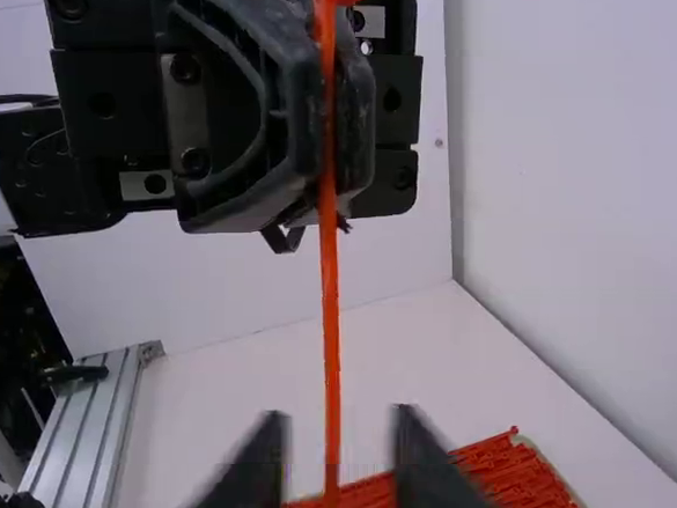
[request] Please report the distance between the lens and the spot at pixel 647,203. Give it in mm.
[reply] I'd estimate 510 mm.
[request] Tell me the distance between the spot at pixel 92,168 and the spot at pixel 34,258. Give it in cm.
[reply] They're about 75.1 cm apart.
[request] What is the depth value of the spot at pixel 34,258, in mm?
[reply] Estimated at 740 mm.
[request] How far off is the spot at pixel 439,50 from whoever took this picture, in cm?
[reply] The spot at pixel 439,50 sits about 79.5 cm away.
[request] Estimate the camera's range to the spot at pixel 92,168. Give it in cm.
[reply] I'd estimate 12.6 cm.
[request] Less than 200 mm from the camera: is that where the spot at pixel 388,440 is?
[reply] no
